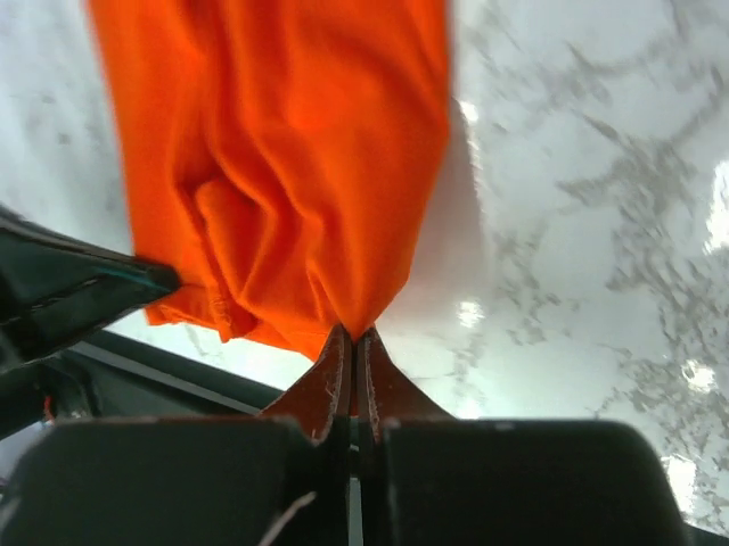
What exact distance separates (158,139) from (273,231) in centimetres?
8.9

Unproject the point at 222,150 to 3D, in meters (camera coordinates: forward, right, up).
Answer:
(0.193, -0.061, 0.054)

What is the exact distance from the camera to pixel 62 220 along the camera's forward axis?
32.0 cm

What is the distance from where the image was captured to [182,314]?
0.24m

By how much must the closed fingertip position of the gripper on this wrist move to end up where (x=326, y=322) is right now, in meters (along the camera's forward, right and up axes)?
(0.019, -0.012, 0.003)

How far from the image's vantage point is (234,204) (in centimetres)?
20.0

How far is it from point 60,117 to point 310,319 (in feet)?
0.75

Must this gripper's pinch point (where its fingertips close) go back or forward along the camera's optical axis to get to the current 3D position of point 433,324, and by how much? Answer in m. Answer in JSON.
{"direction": "forward", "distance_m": 0.029}

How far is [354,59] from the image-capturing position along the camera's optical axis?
15.2 cm

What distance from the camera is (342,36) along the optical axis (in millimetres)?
153

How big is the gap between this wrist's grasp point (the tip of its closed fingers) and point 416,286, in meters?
0.04

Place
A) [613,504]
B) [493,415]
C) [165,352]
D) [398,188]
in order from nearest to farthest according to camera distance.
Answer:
[613,504]
[398,188]
[493,415]
[165,352]

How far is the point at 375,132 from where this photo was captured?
5.96 inches

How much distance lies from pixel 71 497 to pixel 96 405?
0.42m

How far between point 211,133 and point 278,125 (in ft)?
0.12

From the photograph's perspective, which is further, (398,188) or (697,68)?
(398,188)

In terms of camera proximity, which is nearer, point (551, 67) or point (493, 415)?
point (551, 67)

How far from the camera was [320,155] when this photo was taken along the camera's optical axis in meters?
0.17

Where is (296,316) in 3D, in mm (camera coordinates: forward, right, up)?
(181, -27, -17)

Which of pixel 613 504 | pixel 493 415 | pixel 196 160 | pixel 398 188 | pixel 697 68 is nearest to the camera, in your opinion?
pixel 613 504

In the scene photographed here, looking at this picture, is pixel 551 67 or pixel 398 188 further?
pixel 398 188

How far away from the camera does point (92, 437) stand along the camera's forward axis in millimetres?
33

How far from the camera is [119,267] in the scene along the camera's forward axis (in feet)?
0.75

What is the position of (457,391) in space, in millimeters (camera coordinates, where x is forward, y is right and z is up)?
(182, 39, -48)

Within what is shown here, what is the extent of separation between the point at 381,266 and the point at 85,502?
0.425 feet

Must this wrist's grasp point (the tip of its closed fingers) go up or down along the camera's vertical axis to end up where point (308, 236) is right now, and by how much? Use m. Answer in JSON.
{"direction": "up", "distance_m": 0.036}

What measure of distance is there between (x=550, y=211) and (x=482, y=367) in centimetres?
6.6
